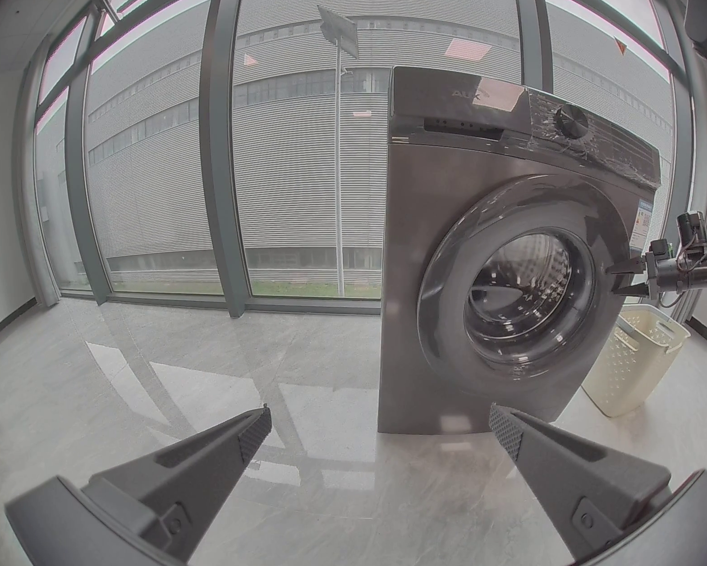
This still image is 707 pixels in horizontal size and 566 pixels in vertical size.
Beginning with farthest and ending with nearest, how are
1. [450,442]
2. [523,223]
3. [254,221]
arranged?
[254,221] → [450,442] → [523,223]

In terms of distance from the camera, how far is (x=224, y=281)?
114.6cm

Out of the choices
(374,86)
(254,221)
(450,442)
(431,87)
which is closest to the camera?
(431,87)

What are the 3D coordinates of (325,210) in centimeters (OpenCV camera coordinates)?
(-13.8, -34.6, 110.4)

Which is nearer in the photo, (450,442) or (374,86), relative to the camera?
(450,442)

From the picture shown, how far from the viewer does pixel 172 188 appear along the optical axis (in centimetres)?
110.1

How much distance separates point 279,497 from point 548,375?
73.9 cm

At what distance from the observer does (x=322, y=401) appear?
2.377ft

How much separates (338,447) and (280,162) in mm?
1164

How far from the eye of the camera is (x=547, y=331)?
436mm

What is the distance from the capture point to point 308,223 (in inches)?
44.86

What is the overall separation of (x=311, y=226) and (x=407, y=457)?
3.388 feet

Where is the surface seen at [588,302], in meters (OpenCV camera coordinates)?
(0.501, 0.038, 0.355)

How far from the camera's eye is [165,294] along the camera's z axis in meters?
1.390

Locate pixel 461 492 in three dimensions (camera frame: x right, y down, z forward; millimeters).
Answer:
(258, 524, 416)

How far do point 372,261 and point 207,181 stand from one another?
2.890ft

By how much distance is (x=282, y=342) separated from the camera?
1026mm

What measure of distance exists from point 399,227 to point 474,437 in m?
0.644

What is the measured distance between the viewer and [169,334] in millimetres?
1061

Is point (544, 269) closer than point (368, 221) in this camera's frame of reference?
Yes

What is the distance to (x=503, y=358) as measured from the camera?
44.0 centimetres

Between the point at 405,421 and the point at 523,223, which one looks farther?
the point at 405,421

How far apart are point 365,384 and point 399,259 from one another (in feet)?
1.883
